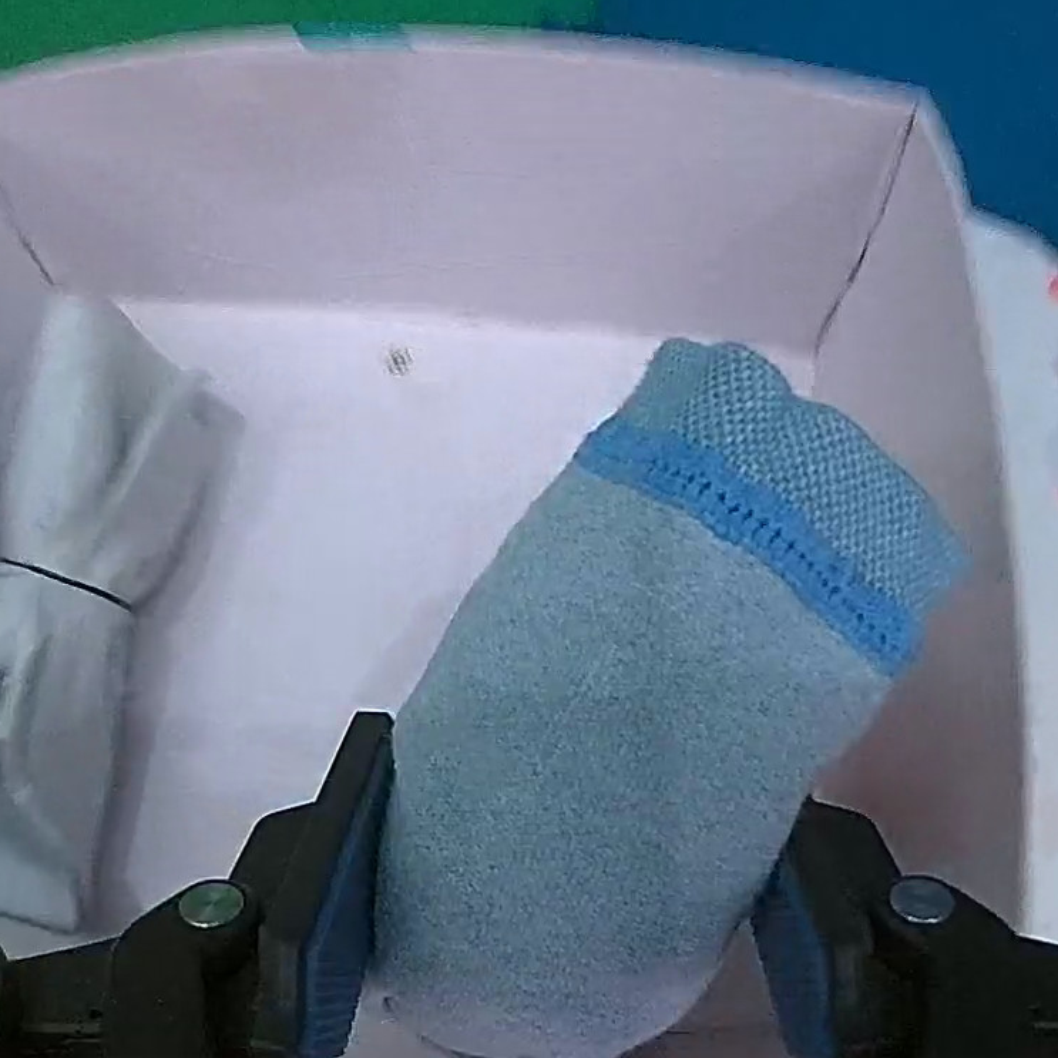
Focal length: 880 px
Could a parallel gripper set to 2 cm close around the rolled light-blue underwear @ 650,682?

No

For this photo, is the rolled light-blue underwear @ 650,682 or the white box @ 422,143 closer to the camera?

rolled light-blue underwear

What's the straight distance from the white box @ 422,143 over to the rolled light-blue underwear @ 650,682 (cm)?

19.6

